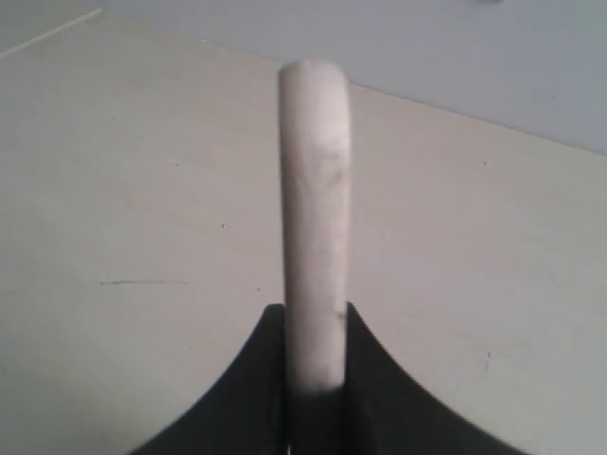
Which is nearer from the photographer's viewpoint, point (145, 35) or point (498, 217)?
point (498, 217)

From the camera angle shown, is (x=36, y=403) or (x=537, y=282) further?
(x=537, y=282)

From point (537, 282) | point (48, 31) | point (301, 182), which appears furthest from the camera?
point (48, 31)

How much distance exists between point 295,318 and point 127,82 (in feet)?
1.763

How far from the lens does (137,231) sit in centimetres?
38.5

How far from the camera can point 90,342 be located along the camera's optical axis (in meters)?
0.314

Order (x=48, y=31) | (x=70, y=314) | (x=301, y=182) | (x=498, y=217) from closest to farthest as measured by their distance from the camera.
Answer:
(x=301, y=182)
(x=70, y=314)
(x=498, y=217)
(x=48, y=31)

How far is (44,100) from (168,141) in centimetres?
16.3

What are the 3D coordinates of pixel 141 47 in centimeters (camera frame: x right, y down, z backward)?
(-21.0, -21.1, -61.6)

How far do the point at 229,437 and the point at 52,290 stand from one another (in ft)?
1.070

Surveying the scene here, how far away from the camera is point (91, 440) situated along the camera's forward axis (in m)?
0.271

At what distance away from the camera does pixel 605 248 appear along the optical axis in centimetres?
39.4

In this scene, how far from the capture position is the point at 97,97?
1.728ft

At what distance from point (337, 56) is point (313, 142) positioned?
514 mm

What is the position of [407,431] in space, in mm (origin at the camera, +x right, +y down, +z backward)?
(15, 31, -66)

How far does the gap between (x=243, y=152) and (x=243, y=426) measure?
0.411 metres

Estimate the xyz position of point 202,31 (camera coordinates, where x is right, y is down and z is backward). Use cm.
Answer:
(-13.3, -23.7, -62.8)

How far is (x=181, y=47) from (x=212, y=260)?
1.210 ft

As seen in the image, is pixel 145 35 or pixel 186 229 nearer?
pixel 186 229

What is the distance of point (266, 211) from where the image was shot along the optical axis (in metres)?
0.407

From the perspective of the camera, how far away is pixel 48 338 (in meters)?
0.315

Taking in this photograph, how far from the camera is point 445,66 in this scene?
19.75 inches

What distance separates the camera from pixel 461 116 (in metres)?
0.530
